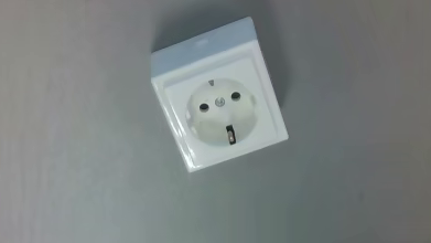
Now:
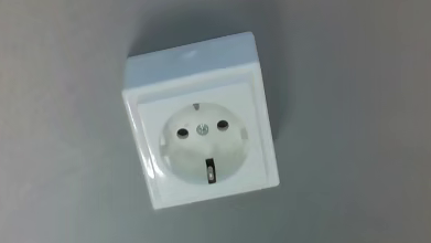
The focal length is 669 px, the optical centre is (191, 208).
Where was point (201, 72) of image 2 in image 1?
[211, 55]
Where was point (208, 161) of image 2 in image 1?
[228, 127]
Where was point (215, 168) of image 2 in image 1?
[234, 132]
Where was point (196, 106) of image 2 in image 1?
[211, 82]
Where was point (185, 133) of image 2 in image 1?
[206, 106]
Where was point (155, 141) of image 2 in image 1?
[183, 116]
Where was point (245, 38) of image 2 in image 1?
[245, 22]
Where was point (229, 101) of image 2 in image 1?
[237, 74]
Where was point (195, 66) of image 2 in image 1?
[206, 51]
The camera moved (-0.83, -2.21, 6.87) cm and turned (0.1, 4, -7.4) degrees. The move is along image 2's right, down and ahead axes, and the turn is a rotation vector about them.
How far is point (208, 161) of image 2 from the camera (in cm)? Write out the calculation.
Same point in image 1: (228, 127)
Lens distortion: small
Without the rotation = (228, 127) rotated by (-0.1, -4, 7.4) degrees = (191, 131)
Disparity in y = 131 - 161 = -30 px
Pixels from centre = 131 - 208 = -77 px
Depth = (focal length * move down - pixels from centre * move ahead) / disparity = (669 * (-2.21) - (-77) * 6.87) / (-30) = (-1478.49 - (-528.99)) / (-30) = -949.5 / (-30) = 31.6 cm
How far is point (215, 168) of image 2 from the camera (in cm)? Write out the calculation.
Same point in image 1: (234, 132)
Lens distortion: small
Without the rotation = (234, 132) rotated by (-0.1, -4, 7.4) degrees = (197, 137)
Disparity in y = 137 - 168 = -31 px
Pixels from centre = 137 - 208 = -71 px
Depth = (focal length * move down - pixels from centre * move ahead) / disparity = (669 * (-2.21) - (-71) * 6.87) / (-31) = (-1478.49 - (-487.77)) / (-31) = -990.72 / (-31) = 32.0 cm
